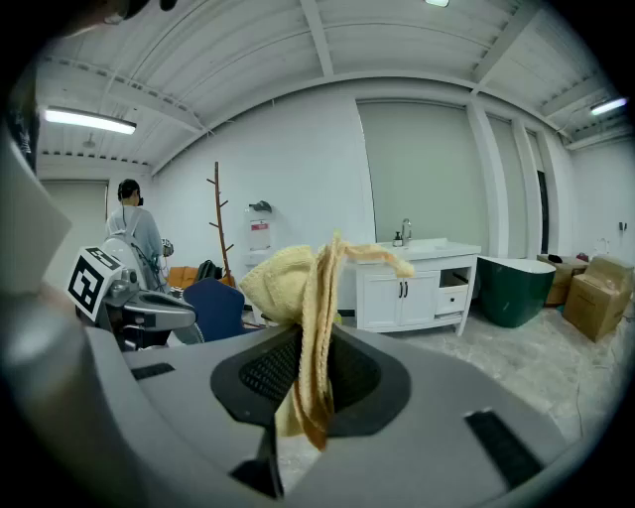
- If you measured from the camera, would the surface at (407, 297) or the surface at (204, 155) be closer? Answer in JSON.
- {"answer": "surface at (407, 297)"}
- What's the distance from my viewpoint to the surface at (404, 162), in m? Round it. Answer in JSON.
- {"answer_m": 1.4}
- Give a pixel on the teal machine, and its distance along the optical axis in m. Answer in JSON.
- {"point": null, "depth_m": null}
- I'd like the distance from the camera to the crumpled pale-yellow terry cloth. Report lengths in m. Round it. Answer in JSON.
- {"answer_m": 0.1}
